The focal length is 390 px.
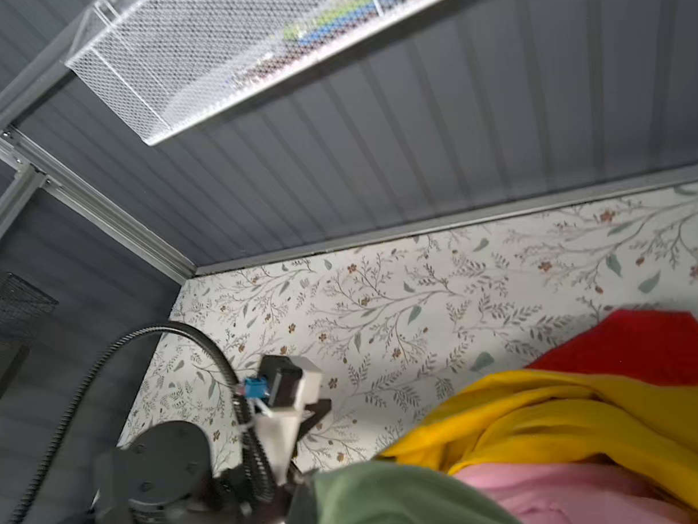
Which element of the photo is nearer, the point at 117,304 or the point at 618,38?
the point at 618,38

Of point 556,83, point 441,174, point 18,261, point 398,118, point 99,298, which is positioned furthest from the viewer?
point 99,298

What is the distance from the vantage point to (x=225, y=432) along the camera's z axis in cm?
62.9

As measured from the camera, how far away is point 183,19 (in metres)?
0.41

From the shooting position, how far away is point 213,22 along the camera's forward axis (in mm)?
397

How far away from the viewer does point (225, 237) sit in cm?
85.3

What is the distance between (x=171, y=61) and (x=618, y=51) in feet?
1.50

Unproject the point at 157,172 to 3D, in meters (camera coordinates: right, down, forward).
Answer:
(-0.360, -0.154, 0.711)

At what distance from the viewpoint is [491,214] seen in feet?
1.95

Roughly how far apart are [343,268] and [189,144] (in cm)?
32.4

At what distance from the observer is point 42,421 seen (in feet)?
2.23

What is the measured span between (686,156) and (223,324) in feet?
2.52

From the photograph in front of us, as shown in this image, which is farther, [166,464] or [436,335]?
[436,335]

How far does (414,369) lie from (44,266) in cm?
72.1

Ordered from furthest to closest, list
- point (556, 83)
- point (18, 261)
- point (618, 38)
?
point (18, 261) → point (556, 83) → point (618, 38)

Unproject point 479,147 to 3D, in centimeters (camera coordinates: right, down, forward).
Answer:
(17.5, -14.5, 54.2)

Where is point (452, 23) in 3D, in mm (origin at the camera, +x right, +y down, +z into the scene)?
(107, -234, 425)

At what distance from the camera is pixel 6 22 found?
512 millimetres

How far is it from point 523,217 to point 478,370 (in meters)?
0.22

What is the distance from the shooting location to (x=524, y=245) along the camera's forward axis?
539 mm

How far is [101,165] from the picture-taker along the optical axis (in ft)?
2.37

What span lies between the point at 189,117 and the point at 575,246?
483 mm

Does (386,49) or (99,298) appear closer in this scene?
(386,49)
